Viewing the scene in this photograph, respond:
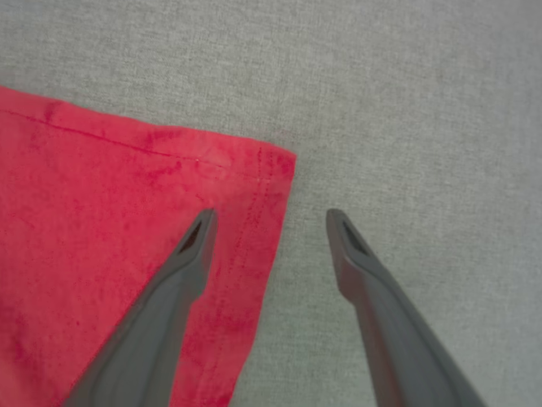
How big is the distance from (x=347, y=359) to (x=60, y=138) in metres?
0.174

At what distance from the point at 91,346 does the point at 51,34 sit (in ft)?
0.469

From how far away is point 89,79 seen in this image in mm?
123

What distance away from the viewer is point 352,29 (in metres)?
0.151

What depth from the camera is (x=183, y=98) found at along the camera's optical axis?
13.1 cm

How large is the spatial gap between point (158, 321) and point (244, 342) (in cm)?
8.1

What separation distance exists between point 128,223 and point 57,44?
89mm

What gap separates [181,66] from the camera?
0.131 m

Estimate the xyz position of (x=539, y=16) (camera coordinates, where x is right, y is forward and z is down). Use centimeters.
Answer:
(19.1, 18.5, -13.2)

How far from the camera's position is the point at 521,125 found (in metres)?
0.172

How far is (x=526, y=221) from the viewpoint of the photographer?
172 millimetres

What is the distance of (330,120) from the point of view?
145 millimetres

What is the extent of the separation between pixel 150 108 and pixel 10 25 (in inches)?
2.95

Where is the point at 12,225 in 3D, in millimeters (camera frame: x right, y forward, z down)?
(-109, 112, 9)

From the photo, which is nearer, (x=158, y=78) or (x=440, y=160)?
(x=158, y=78)

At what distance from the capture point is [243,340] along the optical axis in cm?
13.4

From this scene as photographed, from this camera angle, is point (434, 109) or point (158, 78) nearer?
point (158, 78)

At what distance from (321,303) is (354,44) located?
14.0 centimetres

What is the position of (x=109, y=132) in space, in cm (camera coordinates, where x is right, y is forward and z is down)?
(-7.2, 12.0, -3.1)

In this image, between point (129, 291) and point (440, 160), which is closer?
point (129, 291)

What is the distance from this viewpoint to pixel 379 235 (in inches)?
5.84
